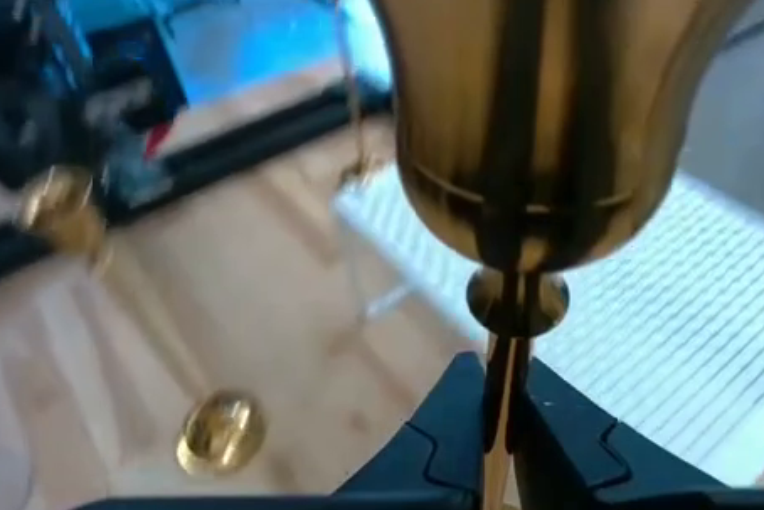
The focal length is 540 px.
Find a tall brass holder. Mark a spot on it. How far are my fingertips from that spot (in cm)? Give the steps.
Where the fingertips would meet: at (506, 385), depth ≈ 10.9 cm
Tall brass holder: at (222, 435), depth ≈ 42.3 cm
Forward = object depth - fingertip depth = 42.3 - 10.9 = 31.4 cm
Right of the fingertips ≈ -19.1 cm
Down from the fingertips ≈ 9.3 cm
Straight-line distance = √(forward² + right² + down²) = √(31.4² + (-19.1)² + 9.3²) = 37.9 cm
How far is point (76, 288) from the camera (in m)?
0.54
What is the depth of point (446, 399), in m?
0.08
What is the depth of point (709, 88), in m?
2.36
